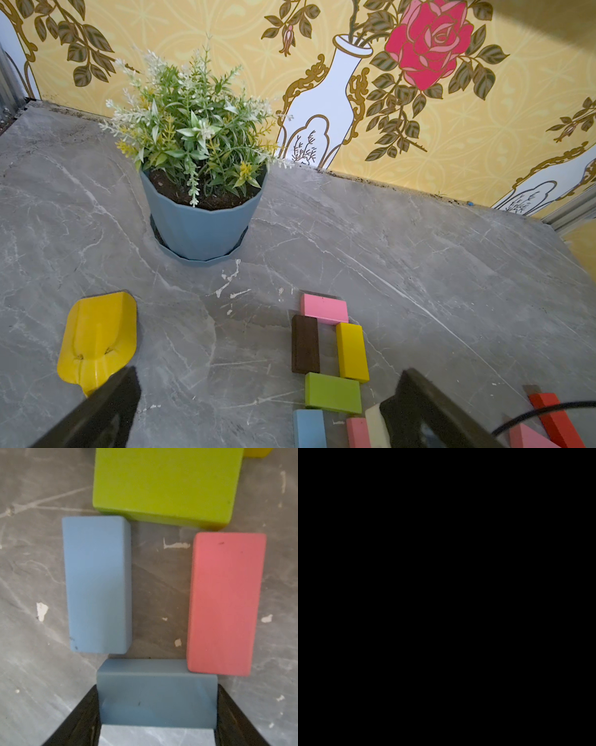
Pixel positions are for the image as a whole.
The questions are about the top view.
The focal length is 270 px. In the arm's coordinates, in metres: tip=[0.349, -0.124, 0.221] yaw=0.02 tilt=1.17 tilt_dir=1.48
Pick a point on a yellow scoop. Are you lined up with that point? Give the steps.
Yellow scoop: pixel (97, 337)
Going straight down, the gripper lands at: (207, 434)
Offset right in the picture ≈ -0.115 m
Offset up in the picture ≈ 0.067 m
Picture right, in the arm's axes = (cos(yaw), sin(yaw)) = (cos(0.02), sin(0.02)) = (1.000, 0.020)
Picture up, in the arm's axes = (-sin(yaw), cos(yaw)) = (-0.020, 1.000)
Move = offset right × picture right + offset up × picture up = -0.115 × (1.000, 0.020) + 0.067 × (-0.020, 1.000) = (-0.116, 0.065) m
New position = tip + move = (0.349, -0.124) + (-0.116, 0.065) = (0.233, -0.059) m
Length of the move = √((-0.116)² + 0.065²) = 0.133 m
Lined up (within 0.02 m)? 0.133 ≥ 0.02, so no
